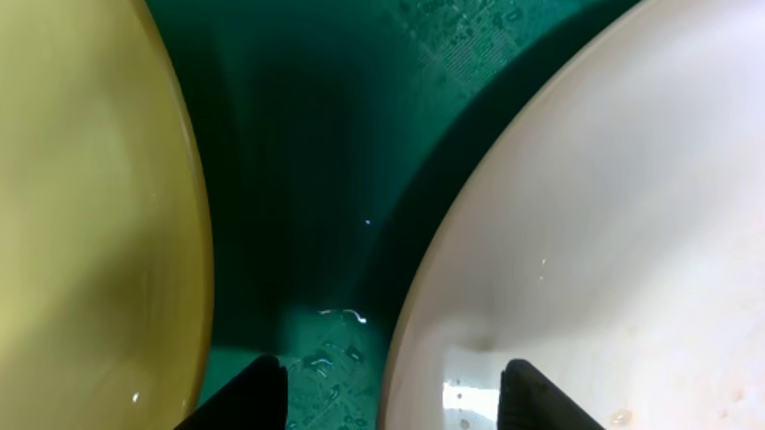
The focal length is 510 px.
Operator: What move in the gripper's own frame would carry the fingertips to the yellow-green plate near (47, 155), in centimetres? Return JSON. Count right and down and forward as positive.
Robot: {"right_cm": -6.0, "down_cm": -4.1, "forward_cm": 1.2}
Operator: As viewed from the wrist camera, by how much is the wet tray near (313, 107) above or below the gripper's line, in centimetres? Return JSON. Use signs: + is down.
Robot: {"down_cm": -4.7}
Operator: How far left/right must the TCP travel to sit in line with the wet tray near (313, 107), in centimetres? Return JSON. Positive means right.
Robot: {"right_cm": -1.4}
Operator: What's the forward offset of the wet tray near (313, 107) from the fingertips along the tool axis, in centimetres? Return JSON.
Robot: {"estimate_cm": 2.2}
